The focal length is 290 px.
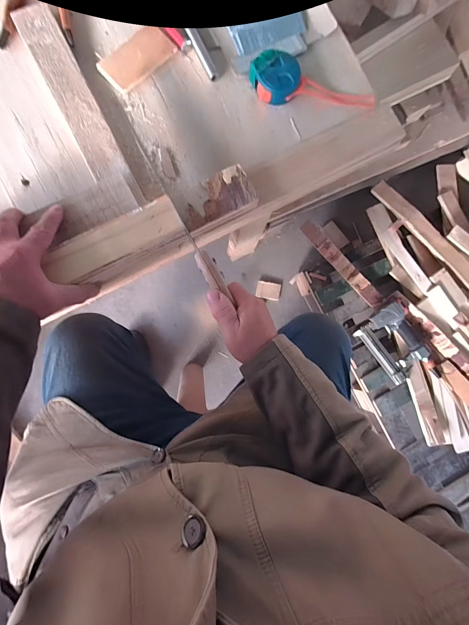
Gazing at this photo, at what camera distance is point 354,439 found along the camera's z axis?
0.33 meters

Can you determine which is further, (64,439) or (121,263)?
(64,439)

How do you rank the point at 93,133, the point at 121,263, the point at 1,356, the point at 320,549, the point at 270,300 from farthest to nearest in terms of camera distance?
the point at 270,300 → the point at 93,133 → the point at 121,263 → the point at 1,356 → the point at 320,549

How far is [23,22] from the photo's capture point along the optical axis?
0.42m

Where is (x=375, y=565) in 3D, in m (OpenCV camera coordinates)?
(0.099, 0.178, 0.204)

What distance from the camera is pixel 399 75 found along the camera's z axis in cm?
76.0

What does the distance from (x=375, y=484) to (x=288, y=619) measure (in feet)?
0.57

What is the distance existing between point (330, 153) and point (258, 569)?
1.634ft

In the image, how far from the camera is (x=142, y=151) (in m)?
0.43

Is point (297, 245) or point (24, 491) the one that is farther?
point (297, 245)

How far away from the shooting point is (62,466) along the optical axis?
40.0cm

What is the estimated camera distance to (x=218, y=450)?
0.39 meters

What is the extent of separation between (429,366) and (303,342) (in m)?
0.55

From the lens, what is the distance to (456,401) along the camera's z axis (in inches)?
34.63

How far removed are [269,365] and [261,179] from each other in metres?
0.27

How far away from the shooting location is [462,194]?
1004 millimetres

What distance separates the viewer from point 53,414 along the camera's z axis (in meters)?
0.45

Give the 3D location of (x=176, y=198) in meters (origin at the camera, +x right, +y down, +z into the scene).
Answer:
(-0.079, -0.155, 0.396)

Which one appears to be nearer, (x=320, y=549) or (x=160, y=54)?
(x=320, y=549)

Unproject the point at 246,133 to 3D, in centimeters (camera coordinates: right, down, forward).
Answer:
(1.9, -27.5, 44.6)

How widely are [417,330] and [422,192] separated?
578 millimetres

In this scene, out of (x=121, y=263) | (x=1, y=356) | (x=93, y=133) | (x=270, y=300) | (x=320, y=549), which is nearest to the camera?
(x=320, y=549)

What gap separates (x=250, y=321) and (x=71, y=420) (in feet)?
1.05
